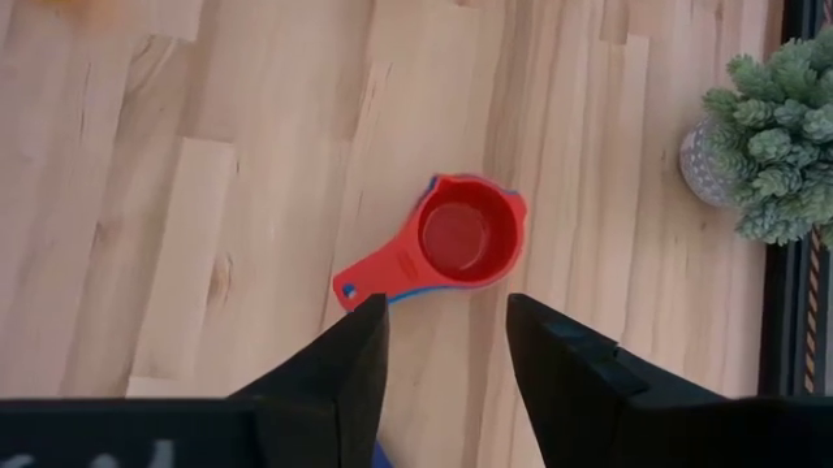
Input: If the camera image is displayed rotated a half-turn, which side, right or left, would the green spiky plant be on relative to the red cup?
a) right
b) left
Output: b
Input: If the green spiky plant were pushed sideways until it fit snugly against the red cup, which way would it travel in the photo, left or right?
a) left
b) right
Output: a
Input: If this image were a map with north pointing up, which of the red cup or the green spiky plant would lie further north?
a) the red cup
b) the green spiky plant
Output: b
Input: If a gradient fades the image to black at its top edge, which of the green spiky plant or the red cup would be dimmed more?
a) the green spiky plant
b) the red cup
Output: a
